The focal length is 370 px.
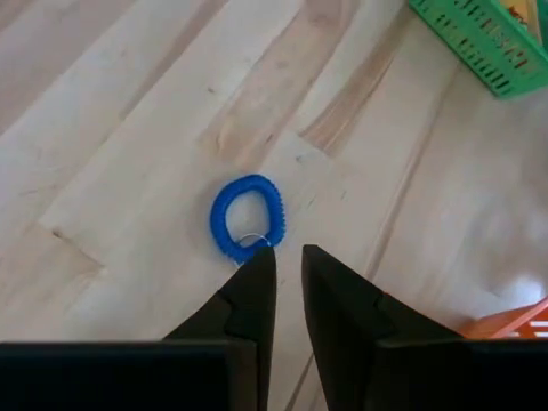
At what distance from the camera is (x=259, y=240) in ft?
0.764

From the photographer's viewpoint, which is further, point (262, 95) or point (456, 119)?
point (456, 119)

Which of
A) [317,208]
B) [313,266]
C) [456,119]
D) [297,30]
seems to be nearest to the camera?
[313,266]

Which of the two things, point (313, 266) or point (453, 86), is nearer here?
point (313, 266)

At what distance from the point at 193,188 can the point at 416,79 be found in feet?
0.681

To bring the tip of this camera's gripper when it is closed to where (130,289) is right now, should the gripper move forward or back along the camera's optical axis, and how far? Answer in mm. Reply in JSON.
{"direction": "forward", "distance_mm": 97}

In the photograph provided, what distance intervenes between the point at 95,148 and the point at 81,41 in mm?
74

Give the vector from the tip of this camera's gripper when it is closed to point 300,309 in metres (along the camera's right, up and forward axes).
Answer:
(0.010, -0.047, 0.124)

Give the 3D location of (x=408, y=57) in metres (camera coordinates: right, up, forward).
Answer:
(0.112, 0.124, 0.313)

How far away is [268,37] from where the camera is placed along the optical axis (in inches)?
10.85

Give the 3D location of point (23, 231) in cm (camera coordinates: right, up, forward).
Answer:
(-13.7, -1.4, 19.7)

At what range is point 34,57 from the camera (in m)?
0.221

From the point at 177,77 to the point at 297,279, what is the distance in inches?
6.10

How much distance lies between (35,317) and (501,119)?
1.234 feet

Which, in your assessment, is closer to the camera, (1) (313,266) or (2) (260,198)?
(1) (313,266)

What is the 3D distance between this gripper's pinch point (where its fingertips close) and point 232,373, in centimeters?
7.6

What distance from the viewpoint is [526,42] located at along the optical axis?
0.280 meters

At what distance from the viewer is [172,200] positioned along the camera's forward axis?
226 millimetres

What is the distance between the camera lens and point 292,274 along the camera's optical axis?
0.237 meters

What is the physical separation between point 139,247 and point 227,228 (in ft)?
0.172

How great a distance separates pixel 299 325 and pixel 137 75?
0.190 m

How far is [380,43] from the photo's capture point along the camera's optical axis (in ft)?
1.009

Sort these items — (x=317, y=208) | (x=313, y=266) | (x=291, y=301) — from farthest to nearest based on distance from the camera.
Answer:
(x=317, y=208) → (x=291, y=301) → (x=313, y=266)

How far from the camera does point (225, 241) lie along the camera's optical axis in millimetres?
222

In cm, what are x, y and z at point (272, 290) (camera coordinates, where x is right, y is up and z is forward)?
(0.0, -1.8, 7.8)

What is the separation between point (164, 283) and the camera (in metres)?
0.213

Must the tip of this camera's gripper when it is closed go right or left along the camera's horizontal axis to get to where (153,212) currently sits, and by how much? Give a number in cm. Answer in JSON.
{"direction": "left", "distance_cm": 7.9}
